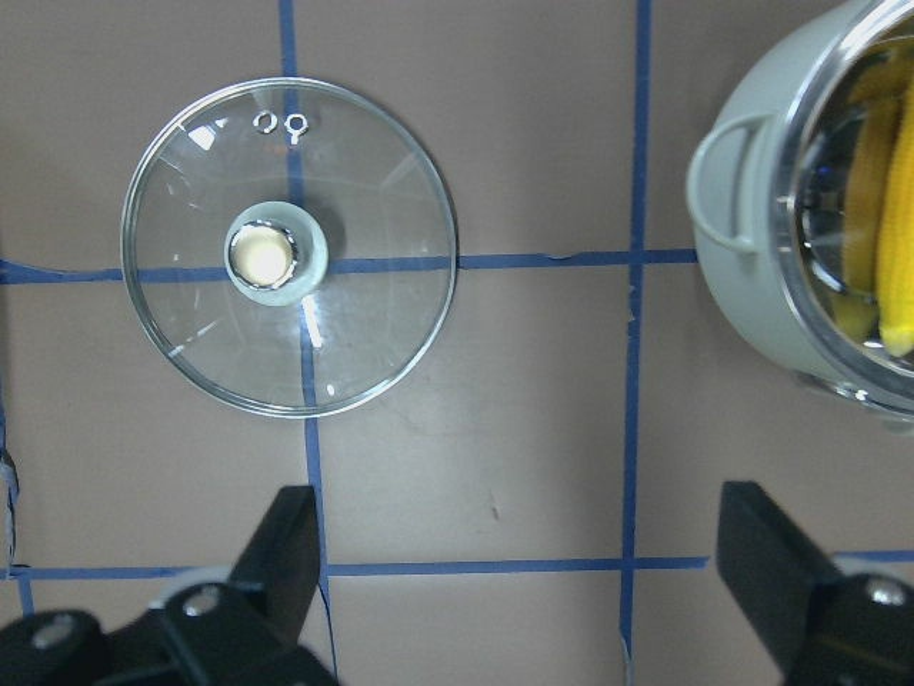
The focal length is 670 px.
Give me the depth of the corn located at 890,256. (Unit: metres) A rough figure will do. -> About 0.39 m from the camera.
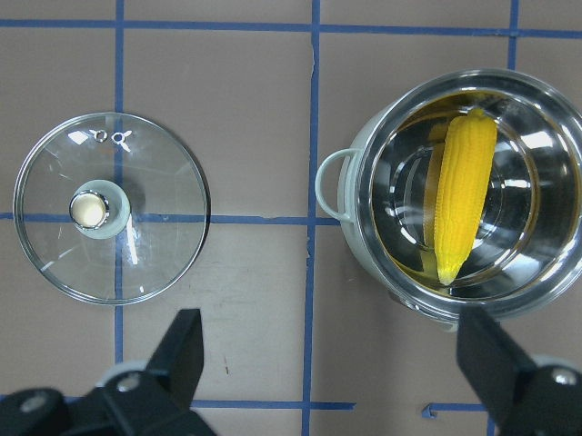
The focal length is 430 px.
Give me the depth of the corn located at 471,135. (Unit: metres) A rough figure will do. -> About 0.44 m from the camera.
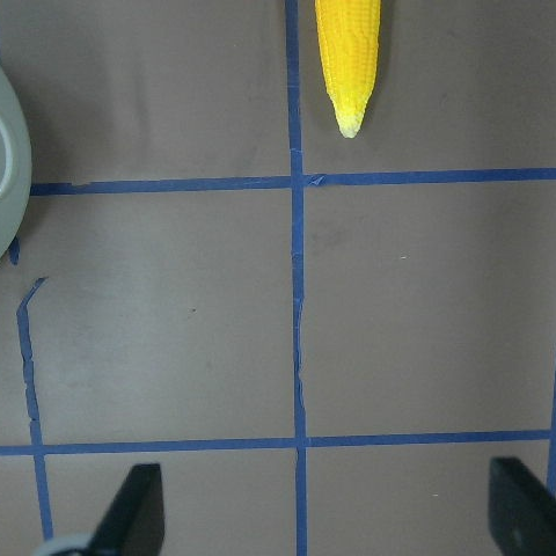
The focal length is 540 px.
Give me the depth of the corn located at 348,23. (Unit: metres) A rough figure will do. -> About 0.39 m from the camera.
